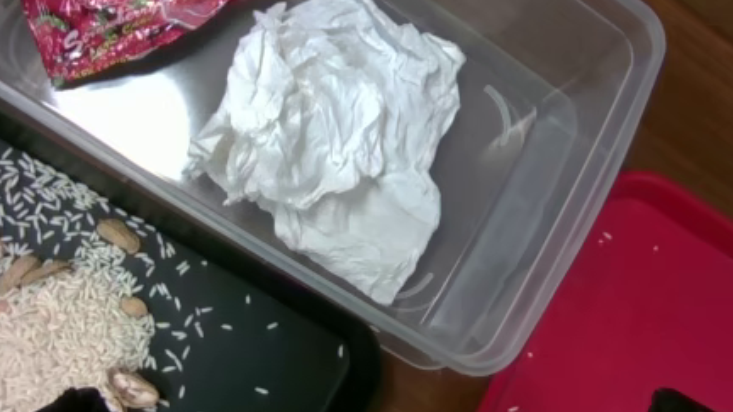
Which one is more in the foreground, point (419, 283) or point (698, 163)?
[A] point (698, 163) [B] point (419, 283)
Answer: [B]
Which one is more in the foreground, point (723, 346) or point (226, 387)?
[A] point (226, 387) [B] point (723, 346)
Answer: [A]
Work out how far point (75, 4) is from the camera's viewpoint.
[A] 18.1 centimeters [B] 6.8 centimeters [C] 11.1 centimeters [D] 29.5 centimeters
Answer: [D]
